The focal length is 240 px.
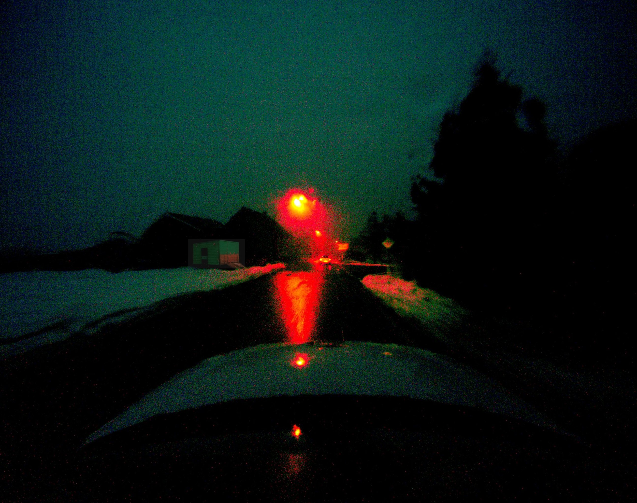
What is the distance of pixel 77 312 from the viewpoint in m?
6.78

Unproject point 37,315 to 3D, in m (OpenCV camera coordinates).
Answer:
(-7.95, 1.81, 6.64)

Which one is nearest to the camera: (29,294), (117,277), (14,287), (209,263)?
(29,294)

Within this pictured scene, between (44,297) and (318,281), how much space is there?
11.4m

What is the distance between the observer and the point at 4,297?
395 inches

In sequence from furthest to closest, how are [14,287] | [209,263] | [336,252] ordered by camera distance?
1. [336,252]
2. [209,263]
3. [14,287]

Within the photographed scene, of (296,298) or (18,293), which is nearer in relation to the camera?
(296,298)

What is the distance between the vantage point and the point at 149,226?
32.8 meters

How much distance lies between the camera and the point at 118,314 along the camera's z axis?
645 cm

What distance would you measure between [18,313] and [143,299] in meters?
3.17

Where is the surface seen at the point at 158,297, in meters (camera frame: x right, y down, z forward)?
(-5.86, 1.65, 8.51)

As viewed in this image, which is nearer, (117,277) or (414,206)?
(414,206)

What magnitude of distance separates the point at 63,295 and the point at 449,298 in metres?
14.6

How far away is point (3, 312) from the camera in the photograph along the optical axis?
720 cm

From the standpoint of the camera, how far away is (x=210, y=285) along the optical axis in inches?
485

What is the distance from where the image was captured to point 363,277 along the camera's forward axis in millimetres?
14594

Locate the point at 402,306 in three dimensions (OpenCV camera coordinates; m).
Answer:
(2.22, 1.54, 6.65)

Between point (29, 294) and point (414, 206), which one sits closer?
point (29, 294)

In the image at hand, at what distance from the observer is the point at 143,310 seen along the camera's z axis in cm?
657

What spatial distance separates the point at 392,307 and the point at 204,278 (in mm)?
12430

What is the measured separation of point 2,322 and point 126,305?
8.25 feet

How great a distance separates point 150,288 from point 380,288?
10.9 m

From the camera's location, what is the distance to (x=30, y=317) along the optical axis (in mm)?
6549
